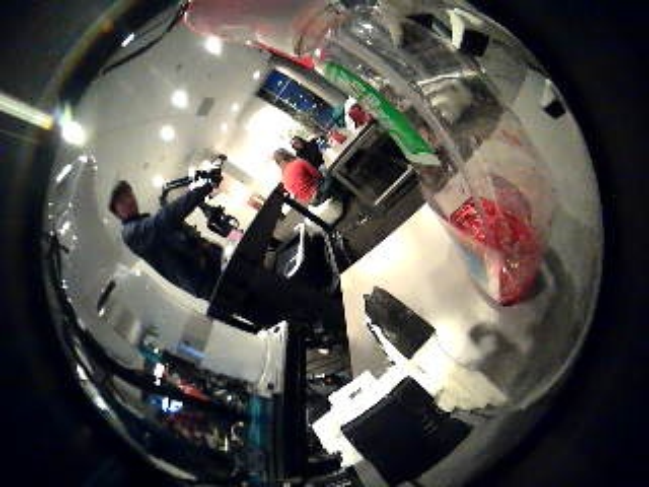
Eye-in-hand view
I want to know how far point column 362, row 281 is from the camera. Report lengths in centimeters.
roughly 25.4 centimeters
Does point column 317, row 268 or point column 433, row 258 sit farther from the camera?
point column 317, row 268
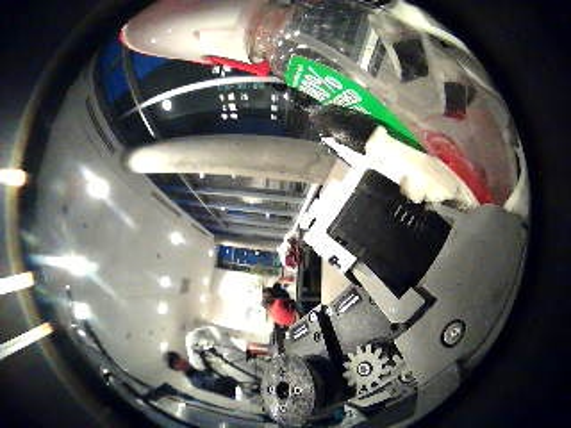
I want to know how far point column 175, row 218 is from the camera. Report lengths in centimeters.
roughly 384.1 centimeters
Does point column 177, row 239 or point column 188, row 207 sit farther from the camera?
point column 188, row 207
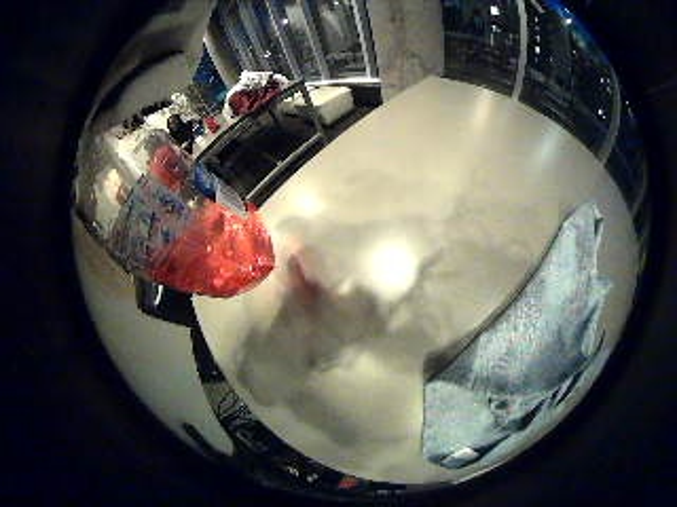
I want to know how far point column 447, row 277 is from the camera. Report lengths in centimeters.
roughly 13.8 centimeters
Does point column 481, row 290 or point column 415, row 182 sit farther from the camera?
point column 415, row 182
